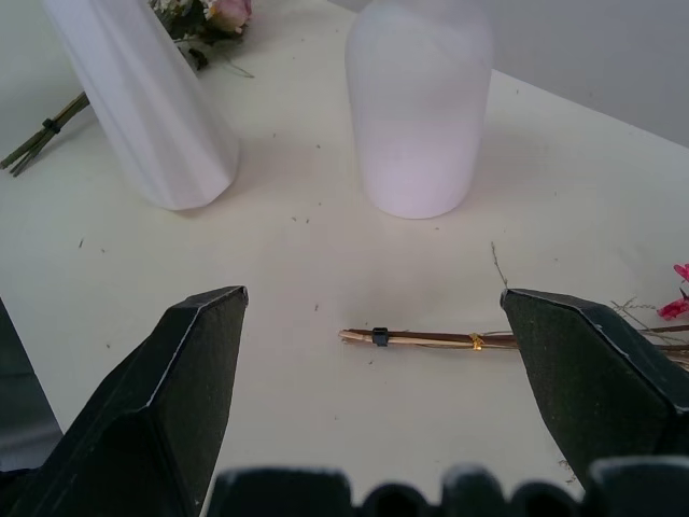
[request] Work out how far the bottle vase at x=419, y=101 is from the camera's viewpoint.
[reply] 20.7 cm
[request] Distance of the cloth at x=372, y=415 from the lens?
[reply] no cloth in view
[request] Give me the direct distance from the spot at pixel x=473, y=99 to the spot at pixel x=248, y=147.
[reply] 18.6 cm
